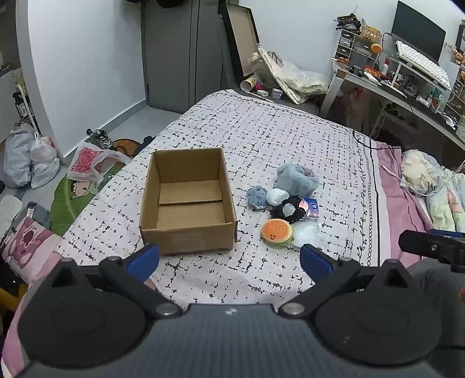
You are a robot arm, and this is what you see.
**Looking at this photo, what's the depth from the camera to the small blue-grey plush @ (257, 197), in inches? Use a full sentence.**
Along the camera's viewing axis, the small blue-grey plush @ (257, 197) is 18.2 inches out.

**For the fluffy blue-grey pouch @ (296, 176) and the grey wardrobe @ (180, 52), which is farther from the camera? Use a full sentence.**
Between the fluffy blue-grey pouch @ (296, 176) and the grey wardrobe @ (180, 52), the greater distance from the camera belongs to the grey wardrobe.

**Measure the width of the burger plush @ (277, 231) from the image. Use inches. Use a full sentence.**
The width of the burger plush @ (277, 231) is 2.4 inches.

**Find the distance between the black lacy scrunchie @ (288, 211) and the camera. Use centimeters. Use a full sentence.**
From the lens, the black lacy scrunchie @ (288, 211) is about 40.8 centimeters away.

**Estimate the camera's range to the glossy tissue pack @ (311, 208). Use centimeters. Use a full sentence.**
From where the picture was taken, the glossy tissue pack @ (311, 208) is about 43.1 centimeters away.

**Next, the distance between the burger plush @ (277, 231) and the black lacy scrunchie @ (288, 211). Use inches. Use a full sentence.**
Measured point to point, the burger plush @ (277, 231) and the black lacy scrunchie @ (288, 211) are 2.0 inches apart.

